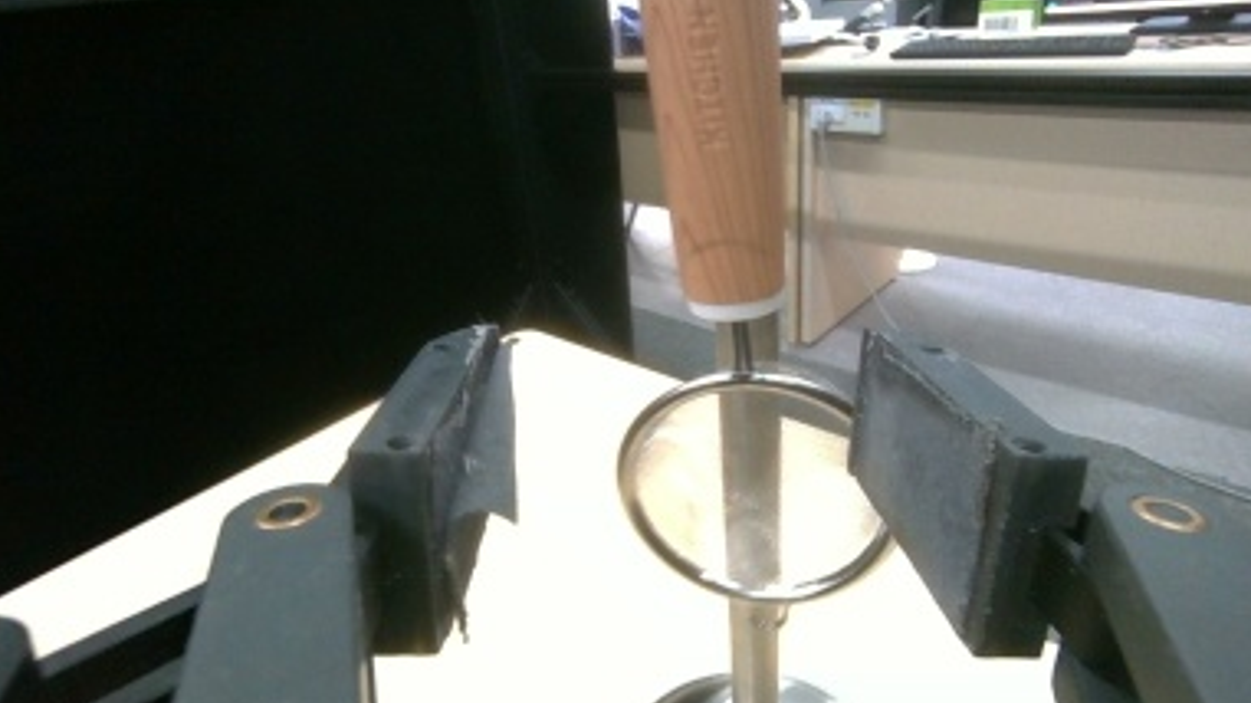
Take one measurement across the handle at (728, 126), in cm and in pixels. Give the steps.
True size ≈ 2.9 cm
Opposite edges: (658, 129), (779, 125)
Size in pixels = √((779 - 658)² + (129 - 125)²) = 121 px
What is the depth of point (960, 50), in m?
1.409
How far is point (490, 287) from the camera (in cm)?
150.3
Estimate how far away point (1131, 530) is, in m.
0.064
